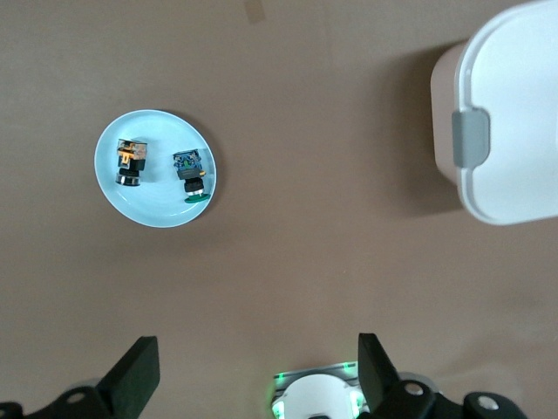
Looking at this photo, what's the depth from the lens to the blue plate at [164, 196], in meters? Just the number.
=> 0.547
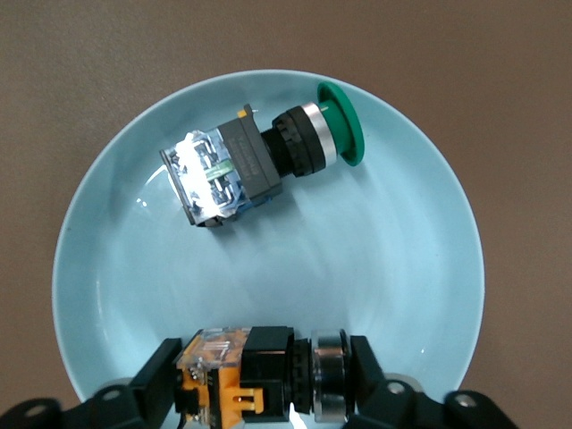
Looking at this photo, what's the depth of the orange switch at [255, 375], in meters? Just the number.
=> 0.128
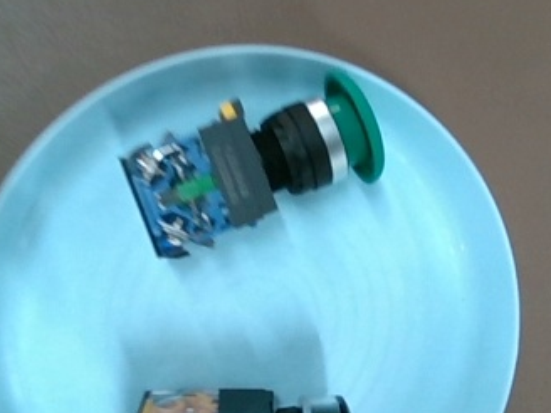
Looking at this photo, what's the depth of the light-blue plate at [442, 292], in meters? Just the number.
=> 0.240
